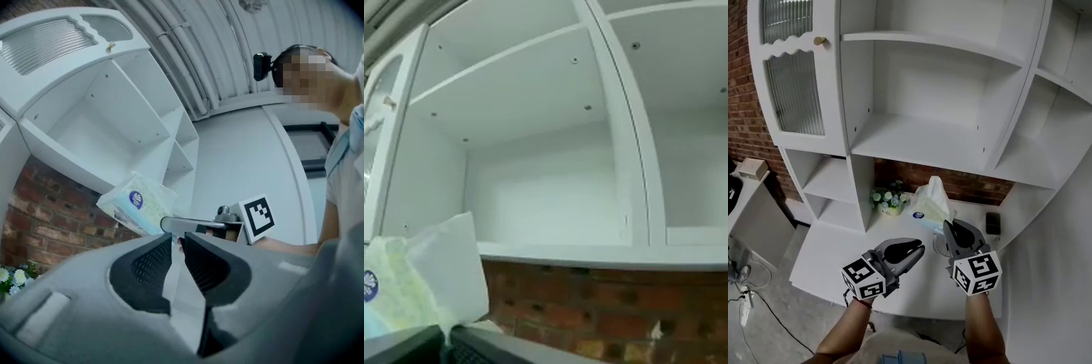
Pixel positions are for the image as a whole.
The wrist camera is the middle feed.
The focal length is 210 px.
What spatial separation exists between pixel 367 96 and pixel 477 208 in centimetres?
53.1

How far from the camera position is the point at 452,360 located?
7.9 centimetres

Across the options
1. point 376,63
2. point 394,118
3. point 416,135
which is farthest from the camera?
point 376,63

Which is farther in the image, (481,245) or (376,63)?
(376,63)

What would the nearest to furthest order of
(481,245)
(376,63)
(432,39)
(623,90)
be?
(481,245)
(623,90)
(432,39)
(376,63)

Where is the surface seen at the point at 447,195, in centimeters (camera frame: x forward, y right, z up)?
(50.8, -24.7, -2.9)

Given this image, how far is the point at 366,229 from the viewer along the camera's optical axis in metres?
0.29

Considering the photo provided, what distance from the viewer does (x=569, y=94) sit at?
1.480ft

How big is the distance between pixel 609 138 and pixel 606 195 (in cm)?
12.6

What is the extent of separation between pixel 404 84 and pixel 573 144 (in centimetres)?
41.8

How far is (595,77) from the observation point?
1.347 ft

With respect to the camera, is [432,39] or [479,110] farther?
[432,39]

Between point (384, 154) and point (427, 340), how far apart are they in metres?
0.41

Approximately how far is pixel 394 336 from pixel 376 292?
0.04 metres

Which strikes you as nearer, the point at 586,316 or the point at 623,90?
the point at 623,90

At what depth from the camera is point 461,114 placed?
47.1 cm

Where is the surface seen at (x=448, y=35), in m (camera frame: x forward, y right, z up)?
(0.566, -0.247, 0.464)

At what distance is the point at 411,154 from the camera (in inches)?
16.04

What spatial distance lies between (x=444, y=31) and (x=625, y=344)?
0.92m

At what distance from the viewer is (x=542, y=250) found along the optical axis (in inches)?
8.56

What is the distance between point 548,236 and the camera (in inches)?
18.61

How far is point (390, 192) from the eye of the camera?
336 mm

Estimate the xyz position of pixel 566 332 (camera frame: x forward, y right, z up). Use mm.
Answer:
(436, 71, -327)
